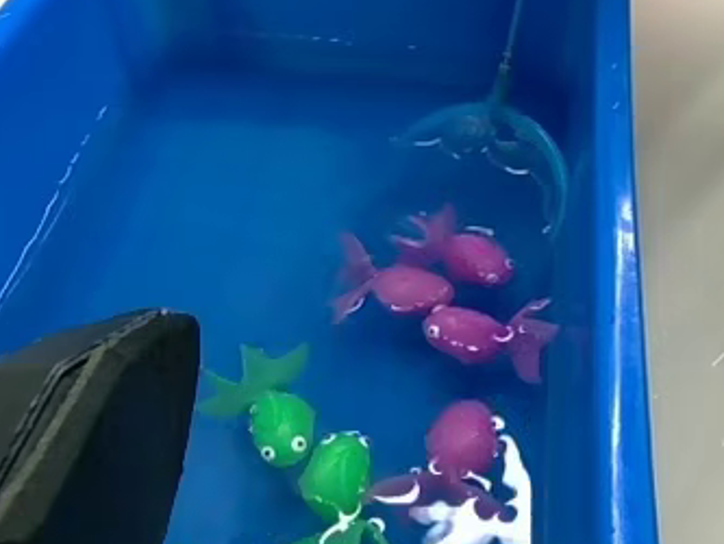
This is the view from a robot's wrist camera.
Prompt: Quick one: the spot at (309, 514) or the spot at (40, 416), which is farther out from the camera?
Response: spot at (309, 514)

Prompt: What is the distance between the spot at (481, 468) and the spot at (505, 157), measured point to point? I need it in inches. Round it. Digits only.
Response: 5

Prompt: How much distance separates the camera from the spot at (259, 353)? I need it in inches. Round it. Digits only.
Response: 10

